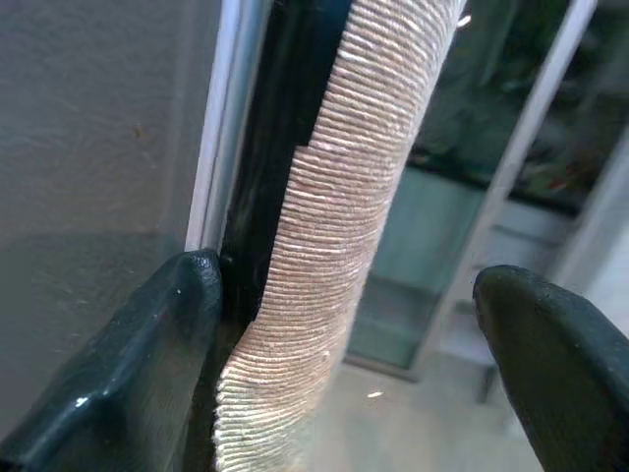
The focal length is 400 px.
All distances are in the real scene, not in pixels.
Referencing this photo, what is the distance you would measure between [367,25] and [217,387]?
9.2 centimetres

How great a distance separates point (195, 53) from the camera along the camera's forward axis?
0.09m

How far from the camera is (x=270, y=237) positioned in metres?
0.10

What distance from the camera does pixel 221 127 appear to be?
94mm

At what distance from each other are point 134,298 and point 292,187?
0.04 meters

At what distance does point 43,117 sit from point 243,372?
0.08 m

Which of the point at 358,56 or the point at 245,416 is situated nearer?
the point at 358,56

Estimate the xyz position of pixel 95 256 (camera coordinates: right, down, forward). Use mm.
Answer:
(-70, 6, 125)

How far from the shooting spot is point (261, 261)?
9.8 cm

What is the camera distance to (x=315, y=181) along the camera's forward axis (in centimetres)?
9.0

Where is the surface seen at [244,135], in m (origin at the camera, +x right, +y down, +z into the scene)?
(-0.017, -0.023, 0.093)

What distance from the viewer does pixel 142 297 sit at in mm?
83

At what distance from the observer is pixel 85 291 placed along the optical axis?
0.403ft

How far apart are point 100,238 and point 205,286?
3.2 centimetres

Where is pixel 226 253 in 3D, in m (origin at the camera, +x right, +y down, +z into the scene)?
(-0.022, 0.004, 0.099)

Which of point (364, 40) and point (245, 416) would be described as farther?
point (245, 416)

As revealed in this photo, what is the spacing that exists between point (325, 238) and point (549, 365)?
53 millimetres

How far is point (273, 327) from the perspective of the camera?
10.2 cm

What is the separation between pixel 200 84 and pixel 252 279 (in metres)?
0.05

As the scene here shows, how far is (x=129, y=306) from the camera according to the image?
7.7 centimetres
